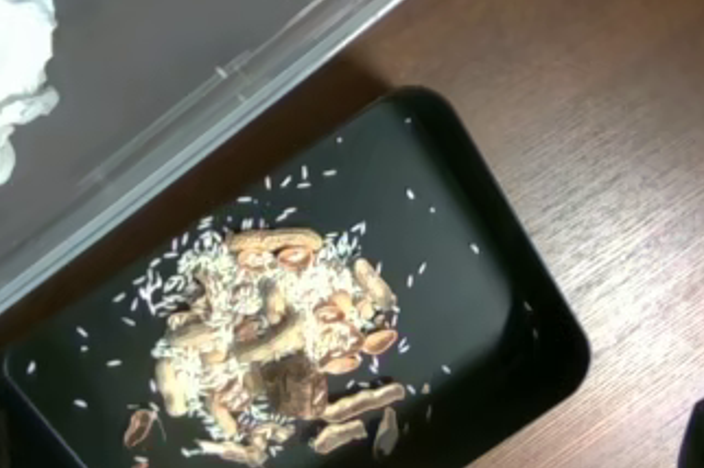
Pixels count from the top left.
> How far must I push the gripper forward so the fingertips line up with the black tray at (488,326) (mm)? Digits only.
256
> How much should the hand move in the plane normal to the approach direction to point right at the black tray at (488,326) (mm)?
right by 82, down by 173
